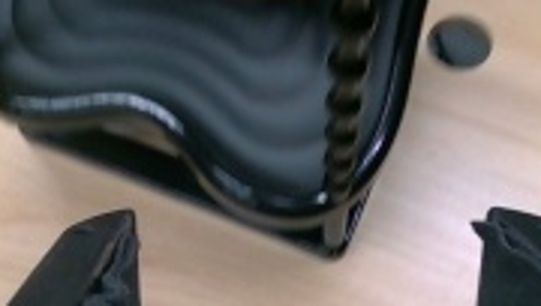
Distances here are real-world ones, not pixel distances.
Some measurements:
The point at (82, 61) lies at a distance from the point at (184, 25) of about 6.4cm.
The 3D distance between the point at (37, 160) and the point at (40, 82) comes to 12.7cm.
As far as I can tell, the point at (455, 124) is 48.0cm from the camera.
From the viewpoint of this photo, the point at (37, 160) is 50.1cm away.
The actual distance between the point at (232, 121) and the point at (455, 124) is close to 18.9cm.
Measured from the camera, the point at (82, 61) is 39.2cm away.
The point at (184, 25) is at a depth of 39.5cm.
